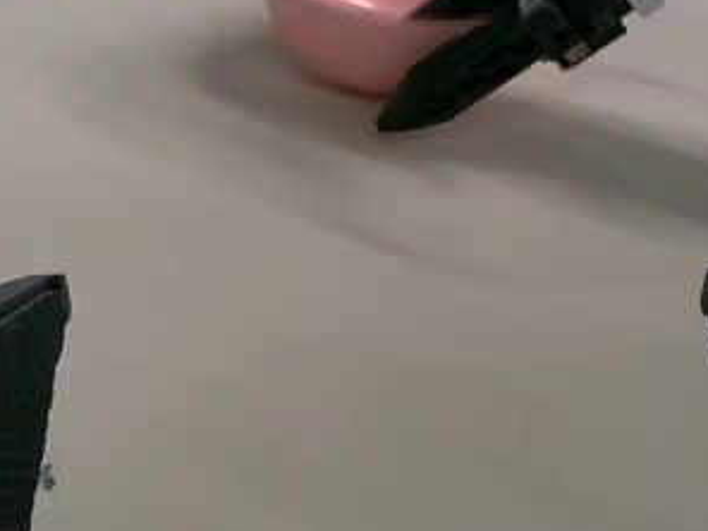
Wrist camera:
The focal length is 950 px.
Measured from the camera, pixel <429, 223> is 34 centimeters away.
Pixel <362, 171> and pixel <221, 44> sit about 14 centimeters from each other.
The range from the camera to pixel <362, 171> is 37 centimeters.
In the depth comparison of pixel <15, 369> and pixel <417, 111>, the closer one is pixel <15, 369>.
